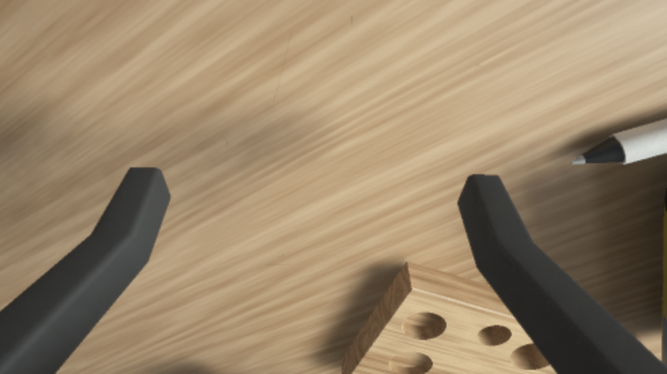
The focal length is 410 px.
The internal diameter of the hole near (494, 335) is 0.7 inches.
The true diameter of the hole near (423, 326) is 0.9 inches.
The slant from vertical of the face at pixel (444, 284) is 0°.
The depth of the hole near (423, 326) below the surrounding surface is 0.3 inches.
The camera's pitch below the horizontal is 54°.
